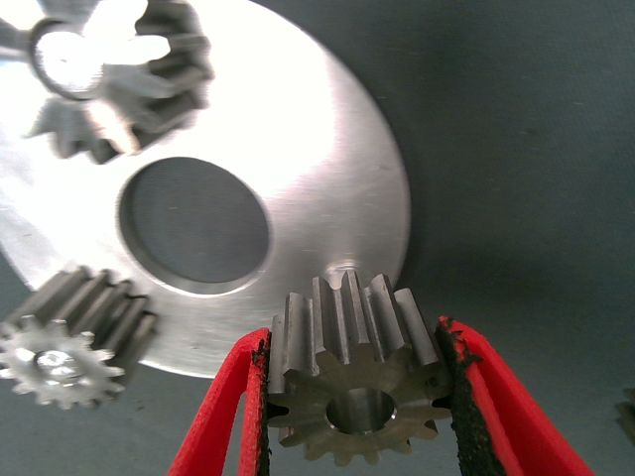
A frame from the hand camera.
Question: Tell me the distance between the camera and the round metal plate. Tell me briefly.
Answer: Roughly 11.3cm from the viewpoint.

